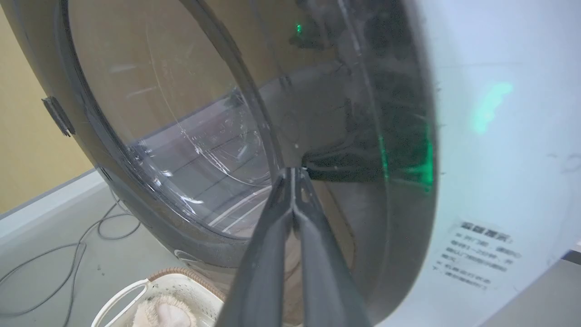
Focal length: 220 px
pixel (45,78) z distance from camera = 262 millimeters
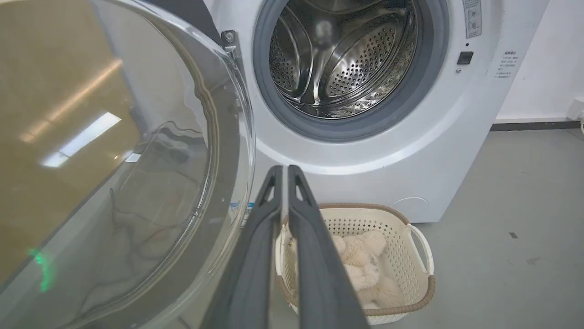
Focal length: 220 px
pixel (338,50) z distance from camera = 728 millimeters
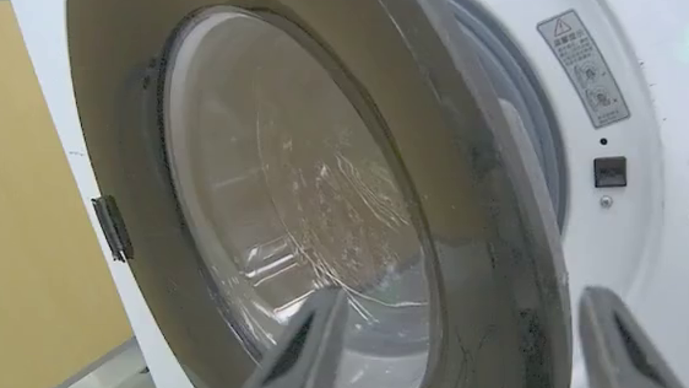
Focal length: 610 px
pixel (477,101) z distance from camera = 214 millimeters
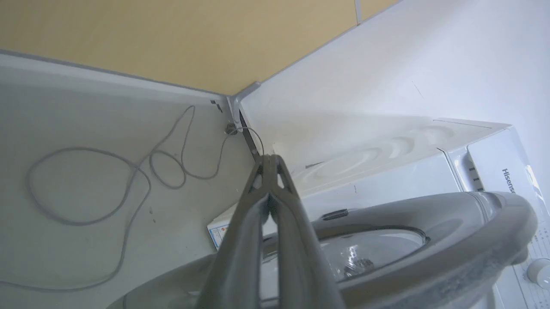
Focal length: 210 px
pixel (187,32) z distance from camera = 571 millimeters
